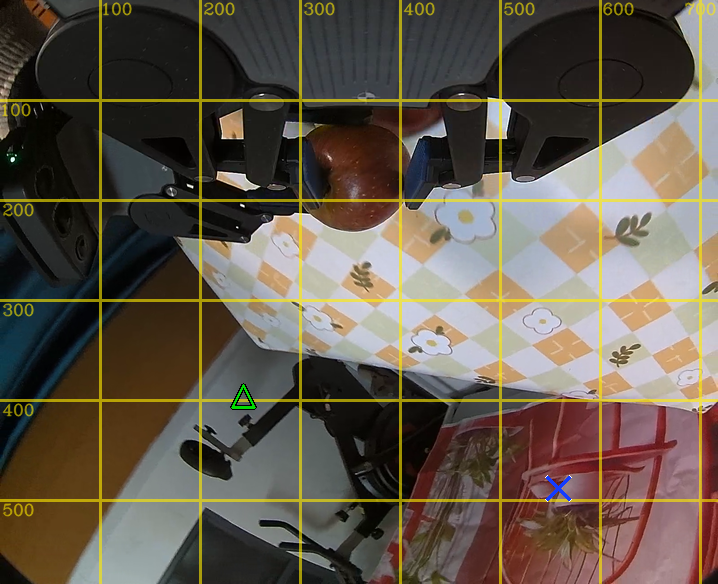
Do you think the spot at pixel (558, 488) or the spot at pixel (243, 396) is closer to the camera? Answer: spot at pixel (558, 488)
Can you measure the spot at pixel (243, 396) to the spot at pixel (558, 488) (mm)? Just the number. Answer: 1270
